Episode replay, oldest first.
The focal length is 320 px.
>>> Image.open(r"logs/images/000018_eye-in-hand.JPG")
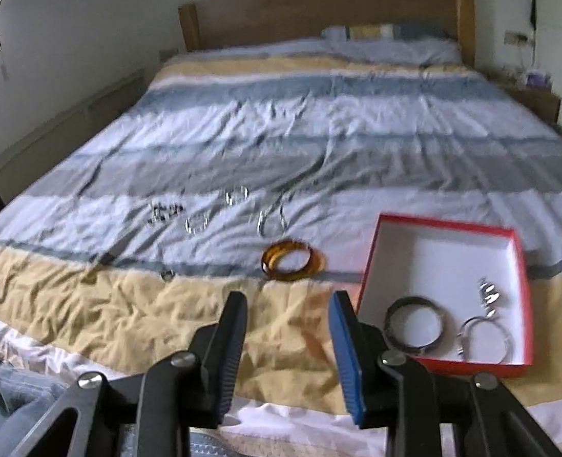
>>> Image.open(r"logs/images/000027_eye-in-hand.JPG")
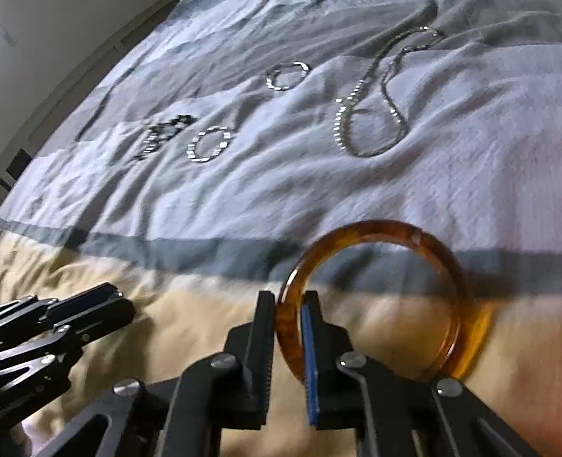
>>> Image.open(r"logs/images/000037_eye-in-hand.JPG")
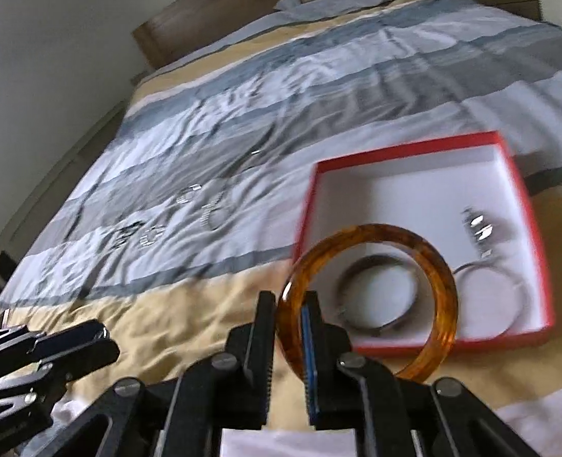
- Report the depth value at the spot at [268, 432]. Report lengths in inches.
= 8
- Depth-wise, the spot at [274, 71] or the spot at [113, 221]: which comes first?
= spot at [113, 221]
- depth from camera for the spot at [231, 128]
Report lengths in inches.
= 26
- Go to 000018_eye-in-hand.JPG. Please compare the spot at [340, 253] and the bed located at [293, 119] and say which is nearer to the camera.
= spot at [340, 253]
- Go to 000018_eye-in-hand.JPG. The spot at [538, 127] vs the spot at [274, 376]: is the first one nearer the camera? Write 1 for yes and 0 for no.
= 0
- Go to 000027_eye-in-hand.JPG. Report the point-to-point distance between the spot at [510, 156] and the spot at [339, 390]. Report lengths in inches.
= 6
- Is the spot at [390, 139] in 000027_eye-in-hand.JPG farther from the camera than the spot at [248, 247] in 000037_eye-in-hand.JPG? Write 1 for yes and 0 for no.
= 0
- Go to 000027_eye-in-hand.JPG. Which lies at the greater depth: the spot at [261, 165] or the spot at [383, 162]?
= spot at [261, 165]
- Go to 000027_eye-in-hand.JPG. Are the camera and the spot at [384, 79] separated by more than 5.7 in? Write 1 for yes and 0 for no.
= 1
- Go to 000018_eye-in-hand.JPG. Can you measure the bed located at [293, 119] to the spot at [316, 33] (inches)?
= 45
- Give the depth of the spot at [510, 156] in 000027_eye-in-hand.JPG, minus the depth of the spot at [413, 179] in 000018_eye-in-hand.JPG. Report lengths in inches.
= -16
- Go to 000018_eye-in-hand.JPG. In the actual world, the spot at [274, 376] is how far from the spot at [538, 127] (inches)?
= 37
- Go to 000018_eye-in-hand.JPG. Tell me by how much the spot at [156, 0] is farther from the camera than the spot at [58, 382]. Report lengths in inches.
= 53
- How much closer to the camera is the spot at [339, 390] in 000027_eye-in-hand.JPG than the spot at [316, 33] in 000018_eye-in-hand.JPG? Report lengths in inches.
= 60
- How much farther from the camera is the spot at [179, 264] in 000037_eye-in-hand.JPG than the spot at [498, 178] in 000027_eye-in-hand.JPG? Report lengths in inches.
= 11
